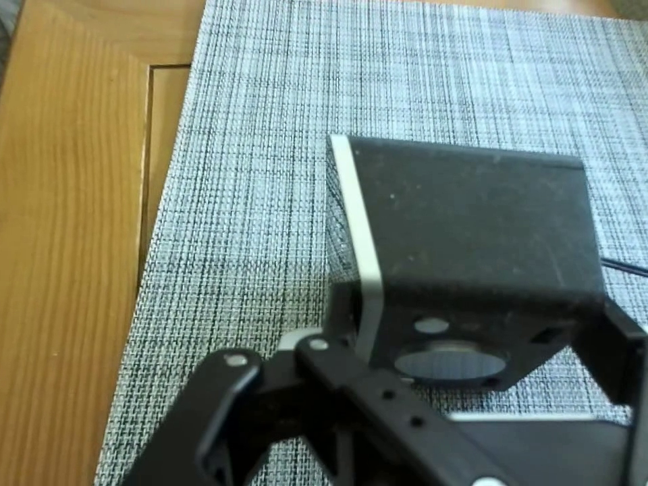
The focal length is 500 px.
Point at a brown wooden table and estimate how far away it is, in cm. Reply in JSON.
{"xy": [71, 235], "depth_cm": 23.5}
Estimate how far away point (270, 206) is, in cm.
25.5
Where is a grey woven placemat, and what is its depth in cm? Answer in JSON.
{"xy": [253, 169], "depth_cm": 26.6}
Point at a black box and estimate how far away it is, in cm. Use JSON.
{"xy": [476, 235], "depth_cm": 14.4}
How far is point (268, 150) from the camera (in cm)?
27.3
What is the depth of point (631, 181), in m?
0.291
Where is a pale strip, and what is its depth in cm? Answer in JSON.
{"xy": [360, 223], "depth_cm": 14.1}
